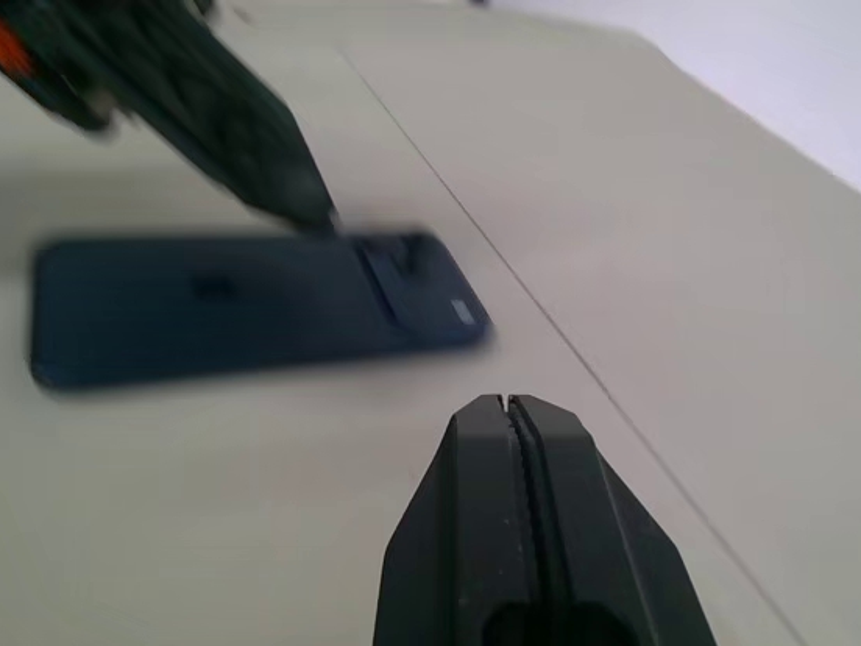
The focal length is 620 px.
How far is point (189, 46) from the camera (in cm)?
16.1
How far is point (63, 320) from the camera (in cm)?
22.6
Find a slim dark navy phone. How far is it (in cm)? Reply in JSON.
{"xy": [387, 276], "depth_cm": 28.3}
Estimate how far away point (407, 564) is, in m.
0.065
